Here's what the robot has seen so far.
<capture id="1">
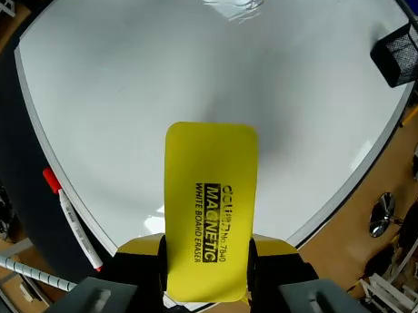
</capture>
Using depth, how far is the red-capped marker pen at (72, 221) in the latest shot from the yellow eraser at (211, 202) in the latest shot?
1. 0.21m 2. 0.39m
1
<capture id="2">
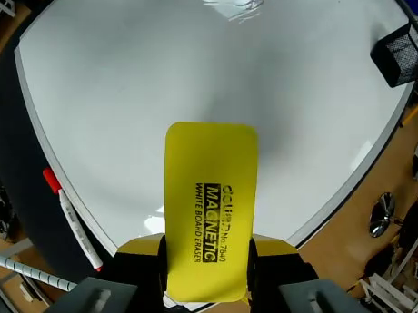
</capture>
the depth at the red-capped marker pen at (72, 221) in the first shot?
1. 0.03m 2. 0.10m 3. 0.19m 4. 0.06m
3
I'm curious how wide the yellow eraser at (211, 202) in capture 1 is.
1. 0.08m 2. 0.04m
2
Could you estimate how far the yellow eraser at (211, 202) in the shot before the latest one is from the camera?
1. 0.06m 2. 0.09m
2
